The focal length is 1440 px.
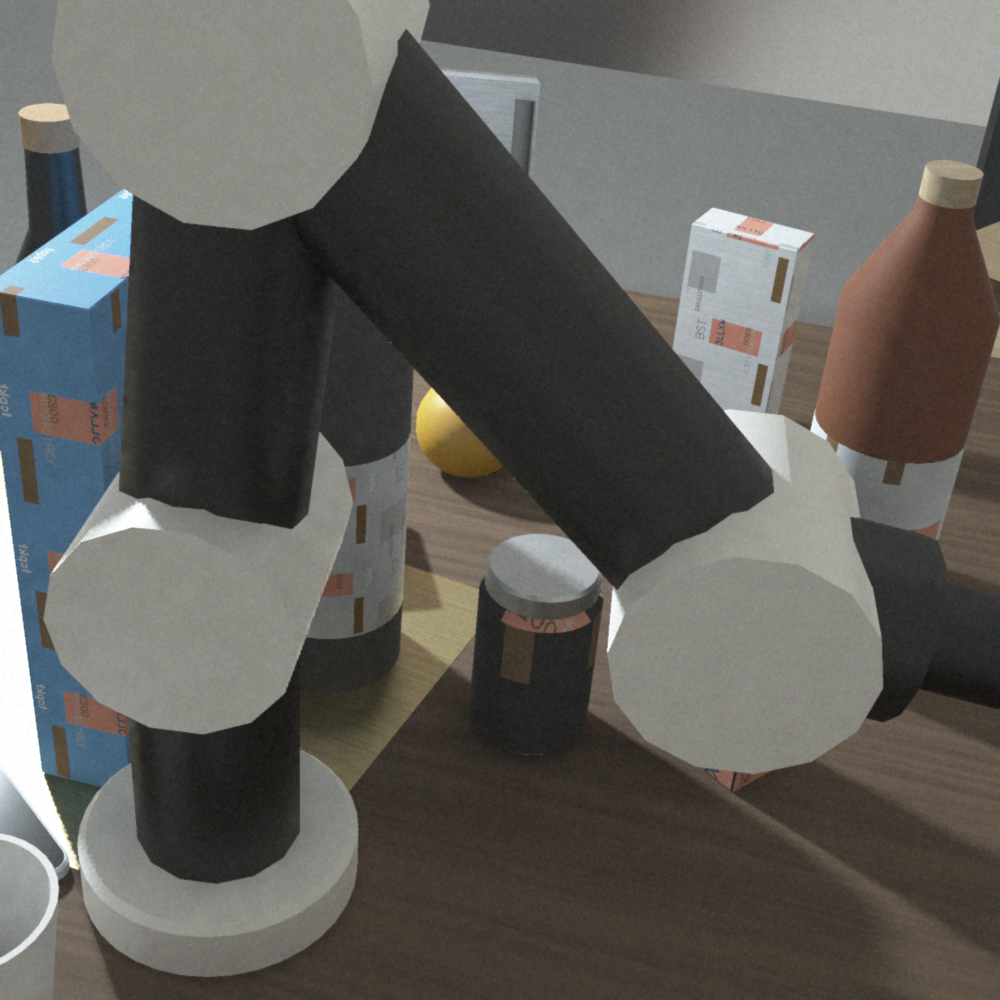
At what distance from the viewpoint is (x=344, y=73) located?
1.468 ft

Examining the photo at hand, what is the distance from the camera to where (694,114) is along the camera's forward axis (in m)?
4.795

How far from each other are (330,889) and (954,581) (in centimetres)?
51.8

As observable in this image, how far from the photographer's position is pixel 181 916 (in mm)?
656

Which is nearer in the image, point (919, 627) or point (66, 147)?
point (919, 627)

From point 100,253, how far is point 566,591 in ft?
0.945

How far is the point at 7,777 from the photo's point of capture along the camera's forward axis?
75.8cm

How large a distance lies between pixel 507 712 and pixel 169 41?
44.5cm

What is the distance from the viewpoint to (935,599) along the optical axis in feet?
1.823

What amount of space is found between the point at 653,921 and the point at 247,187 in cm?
43.0

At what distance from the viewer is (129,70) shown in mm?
455

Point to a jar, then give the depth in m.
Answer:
[535,644], 0.765 m

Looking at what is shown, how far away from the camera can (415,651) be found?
88.6 centimetres

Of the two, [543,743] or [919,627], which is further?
[543,743]

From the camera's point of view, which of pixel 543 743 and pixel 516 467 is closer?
pixel 516 467

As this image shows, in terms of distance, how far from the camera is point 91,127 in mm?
466

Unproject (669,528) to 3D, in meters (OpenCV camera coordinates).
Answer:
(0.063, 0.011, 0.535)

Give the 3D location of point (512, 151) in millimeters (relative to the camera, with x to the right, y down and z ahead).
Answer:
(18, -510, 2113)
